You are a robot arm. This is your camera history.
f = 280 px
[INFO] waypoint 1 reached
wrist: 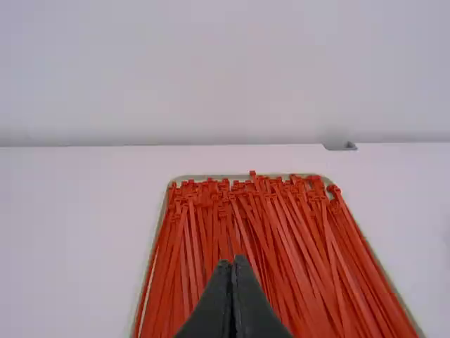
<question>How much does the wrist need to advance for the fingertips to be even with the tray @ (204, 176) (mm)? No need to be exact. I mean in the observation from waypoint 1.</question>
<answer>331 mm</answer>
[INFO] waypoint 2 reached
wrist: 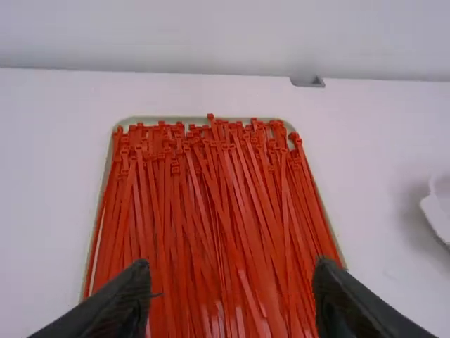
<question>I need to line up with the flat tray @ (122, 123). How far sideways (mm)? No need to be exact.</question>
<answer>Left 152 mm</answer>
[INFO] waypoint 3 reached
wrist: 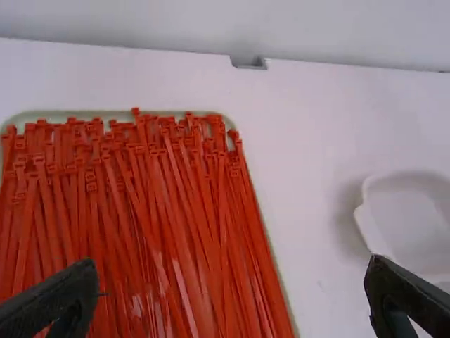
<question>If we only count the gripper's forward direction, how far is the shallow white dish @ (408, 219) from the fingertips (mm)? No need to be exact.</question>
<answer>254 mm</answer>
